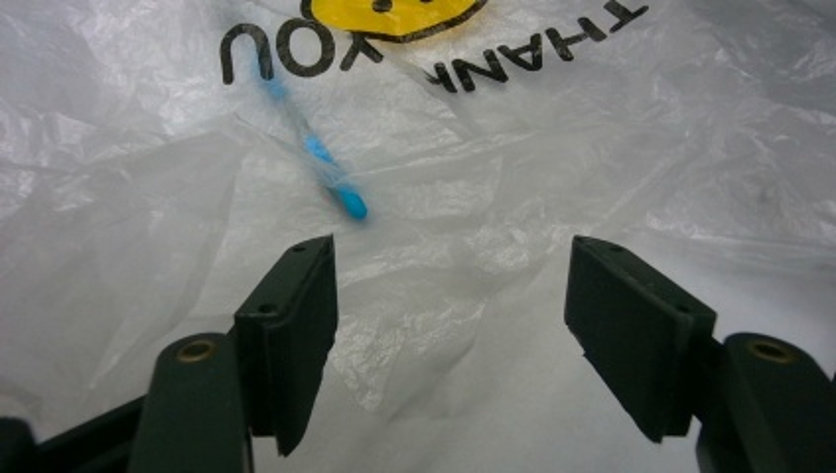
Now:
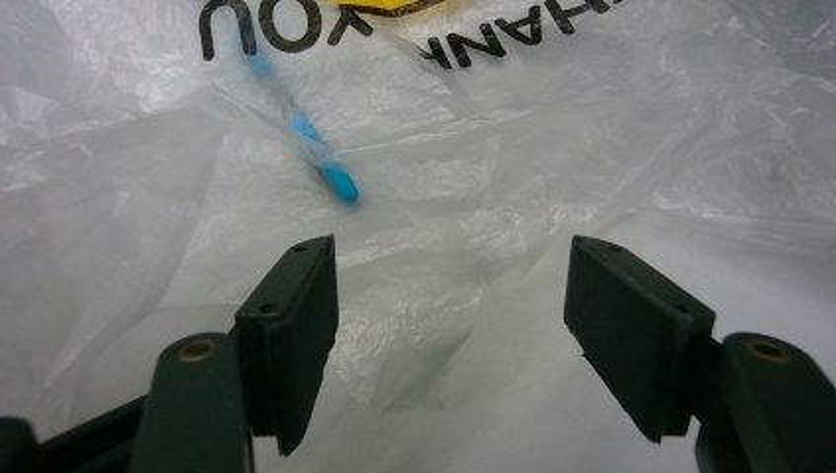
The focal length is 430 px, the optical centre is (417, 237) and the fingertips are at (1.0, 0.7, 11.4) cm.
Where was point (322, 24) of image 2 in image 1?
[335, 51]
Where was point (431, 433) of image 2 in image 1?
[435, 440]
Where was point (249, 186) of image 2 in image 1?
[263, 203]
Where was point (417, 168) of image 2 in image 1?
[424, 189]
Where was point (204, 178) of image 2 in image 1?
[227, 198]
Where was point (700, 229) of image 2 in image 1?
[691, 249]
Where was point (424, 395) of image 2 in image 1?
[429, 403]
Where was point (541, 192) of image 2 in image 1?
[540, 211]
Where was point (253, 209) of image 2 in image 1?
[267, 225]
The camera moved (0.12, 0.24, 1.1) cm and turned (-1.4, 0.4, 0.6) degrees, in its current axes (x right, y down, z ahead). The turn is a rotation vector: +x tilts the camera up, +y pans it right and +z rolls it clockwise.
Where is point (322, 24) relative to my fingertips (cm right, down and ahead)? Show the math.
In image 1: (335, 51)
Lens distortion: small
Corrected for the turn = (335, 51) rotated by (1.4, -0.4, -0.6) degrees = (329, 39)
Disparity in y = 39 - 24 = 15 px
Pixels from centre = 39 - 237 = -198 px
Depth = (focal length · move down - pixels from centre · move ahead) / disparity = (430 · 0.24 - (-198) · 1.1) / 15 = (103.2 - (-217.8)) / 15 = 321 / 15 = 21.4 cm
Right of the camera = (x - centre x) · depth / focal length = (322 - 417) · 21.4 / 430 = -4.7 cm
Down from the camera = (y - centre y) · depth / focal length = (24 - 237) · 21.4 / 430 = -10.6 cm
From the fingertips = (right, down, depth) - fingertips = (-4.7, -10.6, 21.4) - (1.0, 0.7, 11.4) = (-5.7, -11.3, 10.0) cm
Would closing now pinch that exact spot? no
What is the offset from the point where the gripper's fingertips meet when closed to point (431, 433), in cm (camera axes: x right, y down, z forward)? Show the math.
In image 1: (435, 440)
Lens distortion: small
Corrected for the turn = (435, 440) rotated by (1.4, -0.4, -0.6) degrees = (434, 427)
Disparity in y = 427 - 433 = -6 px, too small to triangulate
Estimated depth ≈ 13.4 cm
Right of the camera = (x - centre x) · depth / focal length = (431 - 417) · 13.4 / 430 = 0.4 cm
Down from the camera = (y - centre y) · depth / focal length = (433 - 237) · 13.4 / 430 = 6.1 cm
From the fingertips = (right, down, depth) - fingertips = (0.4, 6.1, 13.4) - (1.0, 0.7, 11.4) = (-0.6, 5.4, 2.0) cm
Would closing now pinch that exact spot? no
